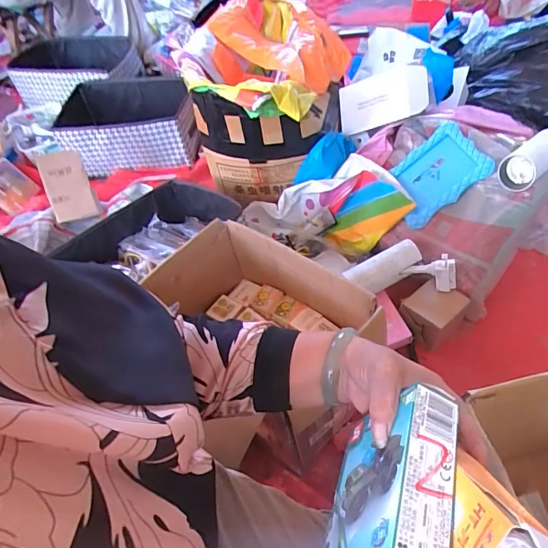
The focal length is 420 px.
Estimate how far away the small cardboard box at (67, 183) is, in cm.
106.2
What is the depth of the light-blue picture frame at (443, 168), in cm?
97.7
